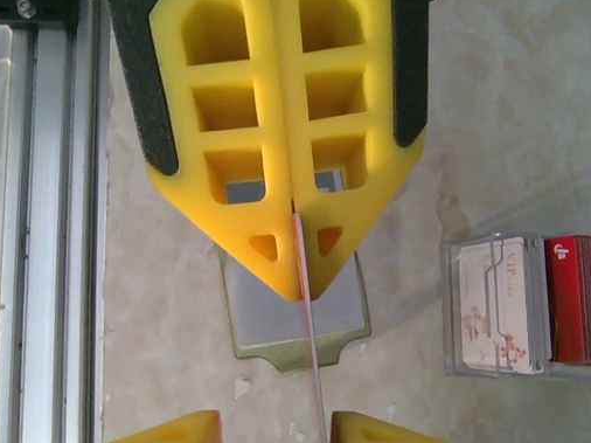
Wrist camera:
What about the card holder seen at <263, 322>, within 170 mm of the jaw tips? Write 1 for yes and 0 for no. 0
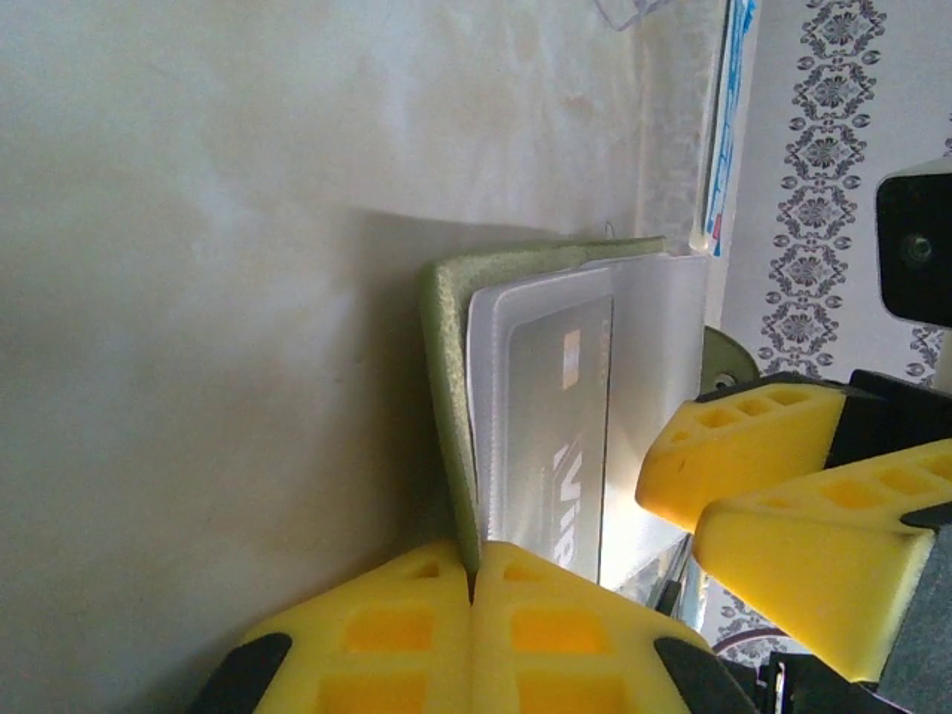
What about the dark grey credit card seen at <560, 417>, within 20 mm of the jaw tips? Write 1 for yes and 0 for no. 0
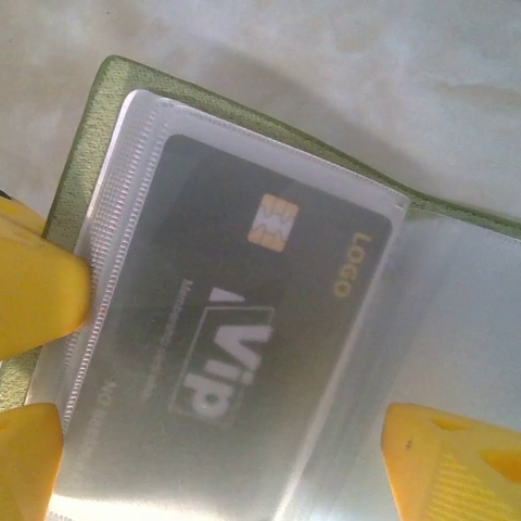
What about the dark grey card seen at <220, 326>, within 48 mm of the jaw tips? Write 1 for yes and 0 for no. 1
